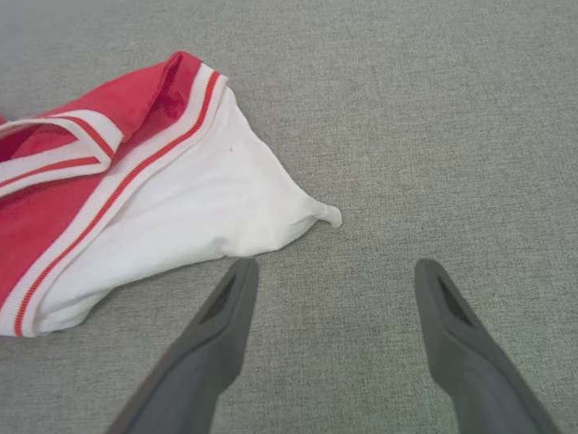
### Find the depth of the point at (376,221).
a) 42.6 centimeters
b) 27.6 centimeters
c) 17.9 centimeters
c)

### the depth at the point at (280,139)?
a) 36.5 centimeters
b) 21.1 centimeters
b)

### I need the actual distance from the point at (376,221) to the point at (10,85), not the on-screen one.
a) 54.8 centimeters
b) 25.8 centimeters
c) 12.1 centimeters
b)

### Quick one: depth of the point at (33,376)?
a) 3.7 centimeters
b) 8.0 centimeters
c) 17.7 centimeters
c)

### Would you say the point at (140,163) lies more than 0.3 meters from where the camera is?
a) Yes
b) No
b)

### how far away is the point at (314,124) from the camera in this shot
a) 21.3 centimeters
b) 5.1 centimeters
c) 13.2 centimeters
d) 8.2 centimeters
a)

